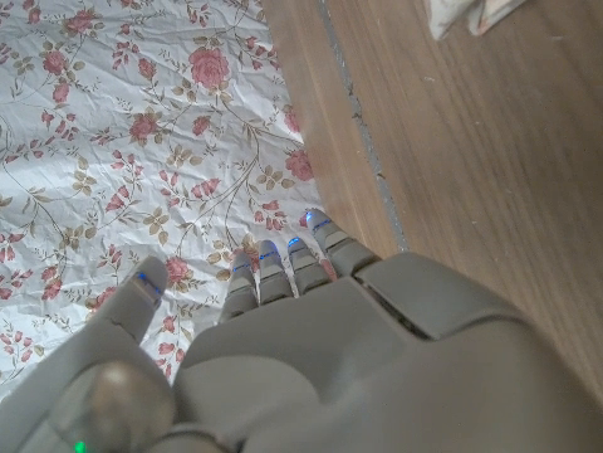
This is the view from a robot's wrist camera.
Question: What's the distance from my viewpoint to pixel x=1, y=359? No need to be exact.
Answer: 420 mm

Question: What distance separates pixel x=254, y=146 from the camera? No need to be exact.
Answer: 538 mm

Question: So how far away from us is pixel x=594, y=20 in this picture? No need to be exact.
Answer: 104 mm

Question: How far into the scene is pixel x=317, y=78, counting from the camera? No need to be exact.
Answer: 373 mm

